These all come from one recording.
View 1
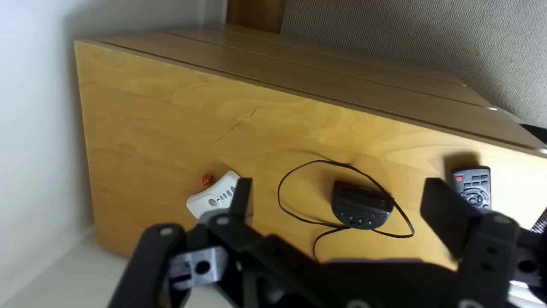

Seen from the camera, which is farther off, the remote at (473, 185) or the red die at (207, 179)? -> red die
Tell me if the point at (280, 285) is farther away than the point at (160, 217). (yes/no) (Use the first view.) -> No.
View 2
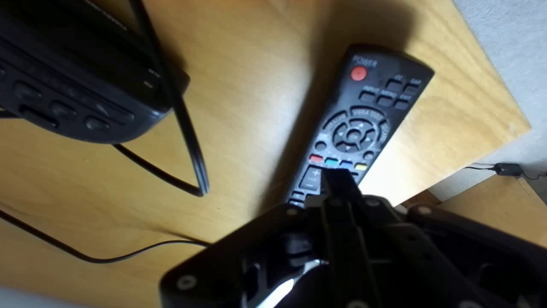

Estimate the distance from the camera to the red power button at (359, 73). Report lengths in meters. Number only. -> 0.163
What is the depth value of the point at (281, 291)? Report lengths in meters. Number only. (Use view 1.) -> 0.082
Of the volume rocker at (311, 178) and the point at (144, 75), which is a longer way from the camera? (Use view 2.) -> volume rocker at (311, 178)
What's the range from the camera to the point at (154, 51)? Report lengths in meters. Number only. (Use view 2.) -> 0.112
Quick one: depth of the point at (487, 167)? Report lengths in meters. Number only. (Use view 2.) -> 1.340
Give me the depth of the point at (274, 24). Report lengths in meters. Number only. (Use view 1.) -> 1.149
